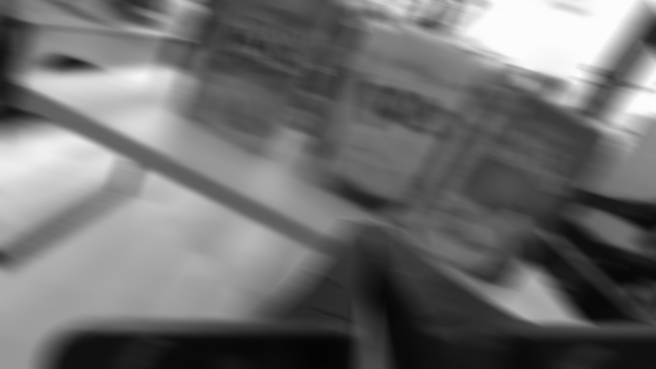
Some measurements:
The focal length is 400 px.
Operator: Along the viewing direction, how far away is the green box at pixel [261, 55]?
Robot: 26.9 centimetres
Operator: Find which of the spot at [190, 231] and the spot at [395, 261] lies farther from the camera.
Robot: the spot at [190, 231]
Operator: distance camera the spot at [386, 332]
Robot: 8.2 centimetres
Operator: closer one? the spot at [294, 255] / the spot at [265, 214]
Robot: the spot at [265, 214]
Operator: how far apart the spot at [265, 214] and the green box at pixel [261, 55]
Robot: 11.5 centimetres
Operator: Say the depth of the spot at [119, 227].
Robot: 38.5 centimetres
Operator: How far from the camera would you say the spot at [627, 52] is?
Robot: 64.8 centimetres
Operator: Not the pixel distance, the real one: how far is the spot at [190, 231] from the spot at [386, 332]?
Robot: 38.4 centimetres
